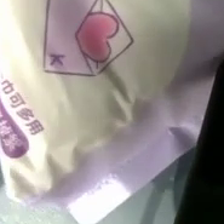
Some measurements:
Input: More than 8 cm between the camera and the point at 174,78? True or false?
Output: true
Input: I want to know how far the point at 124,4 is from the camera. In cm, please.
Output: 10.1 cm
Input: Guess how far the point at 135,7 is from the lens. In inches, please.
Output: 4.0 in
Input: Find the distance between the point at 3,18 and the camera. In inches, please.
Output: 4.2 in
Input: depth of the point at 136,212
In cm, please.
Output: 20.0 cm
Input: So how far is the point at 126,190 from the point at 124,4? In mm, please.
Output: 57 mm
